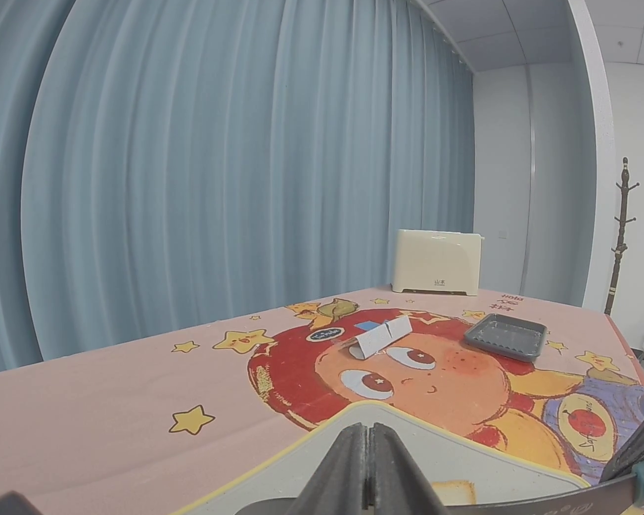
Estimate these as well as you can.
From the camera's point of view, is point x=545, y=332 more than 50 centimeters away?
No.
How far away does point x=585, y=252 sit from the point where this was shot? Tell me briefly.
About 149 centimeters.
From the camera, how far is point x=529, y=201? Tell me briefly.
About 194 centimeters.
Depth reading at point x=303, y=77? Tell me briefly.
It's roughly 104 centimeters from the lens.
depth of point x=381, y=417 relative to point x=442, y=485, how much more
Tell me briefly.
Roughly 7 centimeters farther from the camera.
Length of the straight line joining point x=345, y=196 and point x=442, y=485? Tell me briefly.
Best guess: 123 centimeters.
